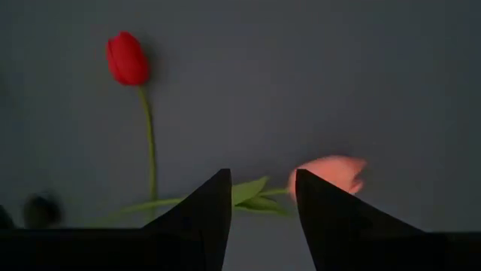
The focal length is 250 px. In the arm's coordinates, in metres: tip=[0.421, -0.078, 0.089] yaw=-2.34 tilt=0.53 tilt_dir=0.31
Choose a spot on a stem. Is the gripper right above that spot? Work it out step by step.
Stem: pixel (152, 179)
Spot straight below the gripper: (310, 147)
Gap right in the image ≈ -0.164 m
Gap up in the image ≈ -0.046 m
Image right, in the arm's axes = (cos(yaw), sin(yaw)) = (cos(-2.34), sin(-2.34)) = (-0.696, -0.718)
Image up, in the arm's axes = (-sin(yaw), cos(yaw)) = (0.718, -0.696)
Move = gap right × image right + gap up × image up = -0.164 × (-0.696, -0.718) + (-0.046) × (0.718, -0.696) = (0.081, 0.150) m
Target = tip + move = (0.421, -0.078) + (0.081, 0.150) = (0.502, 0.072) m
Length of the move = √(0.081² + 0.150²) = 0.170 m
Lined up (within 0.02 m)? 0.170 ≥ 0.02, so no
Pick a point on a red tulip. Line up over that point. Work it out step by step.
Red tulip: pixel (125, 57)
Spot straight below the gripper: (310, 147)
Gap right in the image ≈ -0.152 m
Gap up in the image ≈ 0.074 m
Image right, in the arm's axes = (cos(yaw), sin(yaw)) = (cos(-2.34), sin(-2.34)) = (-0.696, -0.718)
Image up, in the arm's axes = (-sin(yaw), cos(yaw)) = (0.718, -0.696)
Move = gap right × image right + gap up × image up = -0.152 × (-0.696, -0.718) + 0.074 × (0.718, -0.696) = (0.159, 0.058) m
Target = tip + move = (0.421, -0.078) + (0.159, 0.058) = (0.580, -0.020) m
Length of the move = √(0.159² + 0.058²) = 0.169 m
Lined up before moving (within 0.02 m)? 0.169 ≥ 0.02, so no
